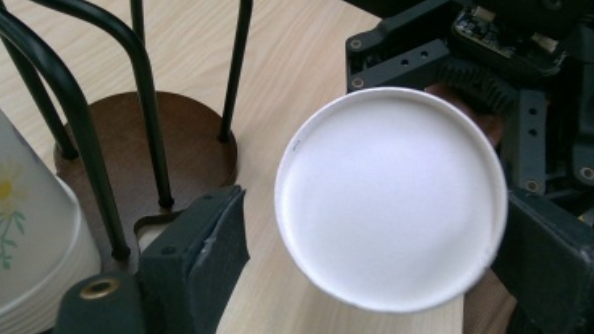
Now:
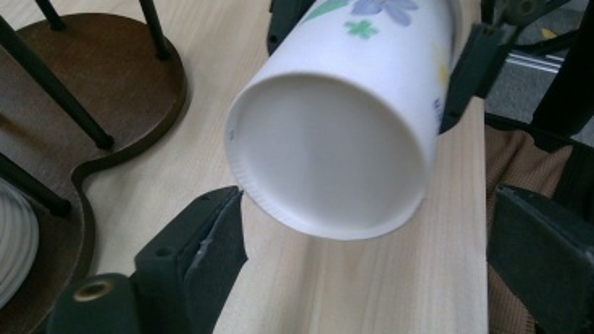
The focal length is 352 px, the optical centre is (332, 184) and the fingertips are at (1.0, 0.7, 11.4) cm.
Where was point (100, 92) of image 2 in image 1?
[169, 159]
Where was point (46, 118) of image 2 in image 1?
[121, 172]
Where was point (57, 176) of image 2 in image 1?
[123, 224]
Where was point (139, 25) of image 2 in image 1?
[207, 109]
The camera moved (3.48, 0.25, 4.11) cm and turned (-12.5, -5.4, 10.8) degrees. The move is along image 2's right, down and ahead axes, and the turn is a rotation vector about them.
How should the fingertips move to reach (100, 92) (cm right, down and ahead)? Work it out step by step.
Match in image 1: (169, 159)
Lens distortion: small
Corrected for the turn = (169, 159) rotated by (12.5, 5.4, -10.8) degrees = (195, 111)
Disparity in x = 195 - 100 = 95 px
Pixels from centre = 195 - 332 = -137 px
Depth = (focal length · move right - pixels from centre · move ahead) / disparity = (352 · 3.48 - (-137) · 4.11) / 95 = (1224.96 - (-563.07)) / 95 = 1788.03 / 95 = 18.8 cm
Right of the camera ≈ -12.6 cm
Down from the camera ≈ -4.9 cm
Offset = (right, down, depth) - fingertips = (-12.6, -4.9, 18.8) - (1.0, 0.7, 11.4) = (-13.6, -5.6, 7.4) cm
Is that point where the fingertips would close? no
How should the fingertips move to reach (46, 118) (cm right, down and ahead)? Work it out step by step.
Match in image 1: (121, 172)
Lens distortion: small
Corrected for the turn = (121, 172) rotated by (12.5, 5.4, -10.8) degrees = (155, 132)
Disparity in x = 155 - 46 = 109 px
Pixels from centre = 155 - 332 = -177 px
Depth = (focal length · move right - pixels from centre · move ahead) / disparity = (352 · 3.48 - (-177) · 4.11) / 109 = (1224.96 - (-727.47)) / 109 = 1952.43 / 109 = 17.9 cm
Right of the camera ≈ -14.8 cm
Down from the camera ≈ -3.4 cm
Offset = (right, down, depth) - fingertips = (-14.8, -3.4, 17.9) - (1.0, 0.7, 11.4) = (-15.8, -4.1, 6.5) cm
Is that point where the fingertips would close? no
